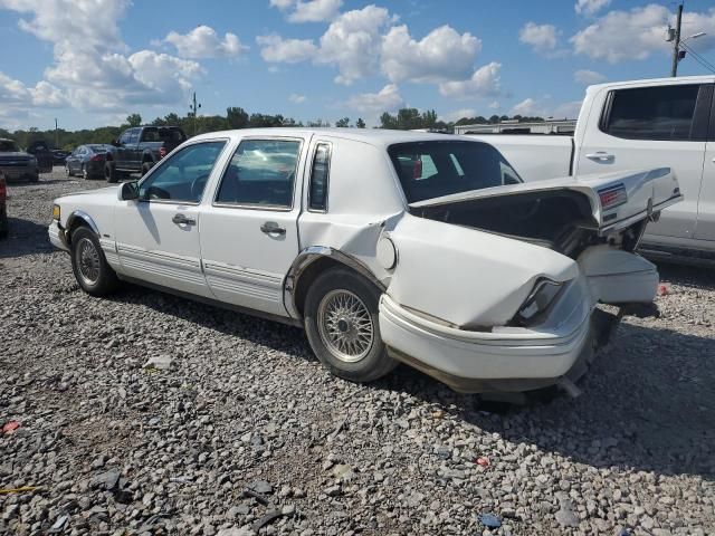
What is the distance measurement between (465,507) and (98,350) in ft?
10.0

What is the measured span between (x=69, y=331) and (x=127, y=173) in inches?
725

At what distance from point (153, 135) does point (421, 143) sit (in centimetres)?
1804

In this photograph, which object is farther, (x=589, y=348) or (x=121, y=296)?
(x=121, y=296)

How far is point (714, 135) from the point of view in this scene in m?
5.59

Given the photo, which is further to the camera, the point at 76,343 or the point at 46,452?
the point at 76,343

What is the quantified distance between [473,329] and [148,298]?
151 inches

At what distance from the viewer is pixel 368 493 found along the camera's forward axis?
2639 mm

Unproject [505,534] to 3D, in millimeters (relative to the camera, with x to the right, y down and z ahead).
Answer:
(609, 1095, 2365)

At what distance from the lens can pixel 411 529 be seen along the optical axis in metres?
2.40

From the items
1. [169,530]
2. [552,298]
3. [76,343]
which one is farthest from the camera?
[76,343]

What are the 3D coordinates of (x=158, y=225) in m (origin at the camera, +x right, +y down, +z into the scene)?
(-1.64, -0.35, 4.73)

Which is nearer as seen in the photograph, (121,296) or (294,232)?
(294,232)

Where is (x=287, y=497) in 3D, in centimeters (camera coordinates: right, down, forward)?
(-32, 104, 261)

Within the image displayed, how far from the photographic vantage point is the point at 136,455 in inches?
116

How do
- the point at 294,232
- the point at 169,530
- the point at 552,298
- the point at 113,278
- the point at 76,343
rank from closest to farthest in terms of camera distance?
the point at 169,530 < the point at 552,298 < the point at 294,232 < the point at 76,343 < the point at 113,278

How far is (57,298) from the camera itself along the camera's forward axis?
5.70 m

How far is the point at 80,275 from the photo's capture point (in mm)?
5809

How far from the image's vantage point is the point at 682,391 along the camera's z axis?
11.7ft

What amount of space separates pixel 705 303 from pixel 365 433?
3917 millimetres

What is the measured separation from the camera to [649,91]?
19.6ft

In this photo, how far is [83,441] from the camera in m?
3.09

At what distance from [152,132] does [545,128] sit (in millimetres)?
15799
